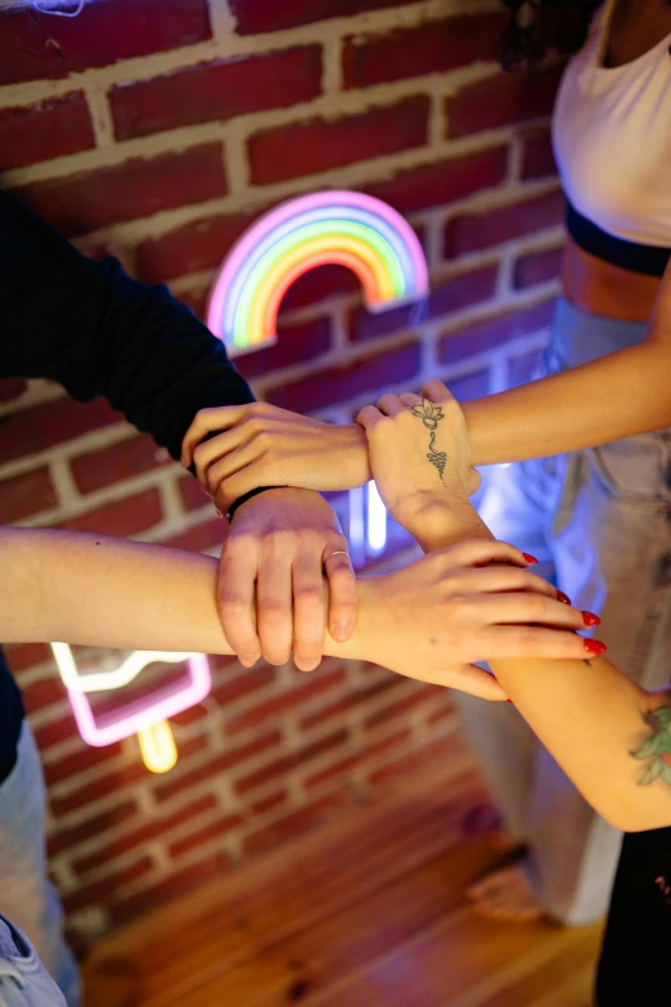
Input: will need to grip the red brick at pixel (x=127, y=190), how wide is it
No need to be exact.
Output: About 22 centimetres
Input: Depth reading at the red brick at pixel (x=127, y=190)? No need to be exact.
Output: About 118 centimetres
